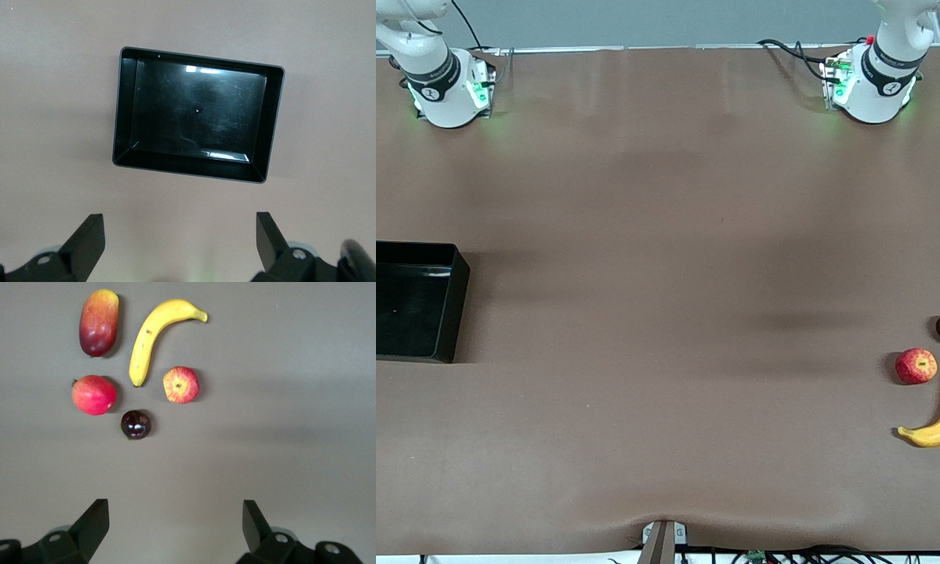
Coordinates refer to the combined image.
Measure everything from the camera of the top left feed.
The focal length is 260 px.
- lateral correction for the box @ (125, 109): Left
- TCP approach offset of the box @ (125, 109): 40.7 centimetres
